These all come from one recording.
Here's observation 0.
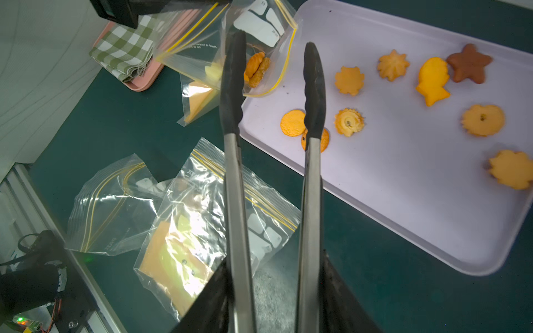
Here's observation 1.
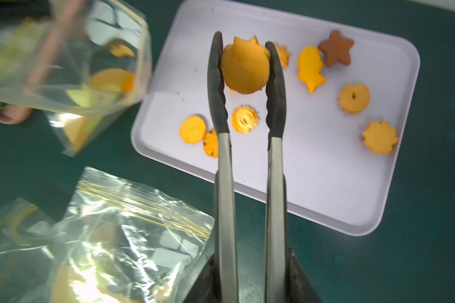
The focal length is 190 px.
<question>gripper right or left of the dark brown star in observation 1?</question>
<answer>Left</answer>
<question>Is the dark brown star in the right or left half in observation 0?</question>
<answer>Right</answer>
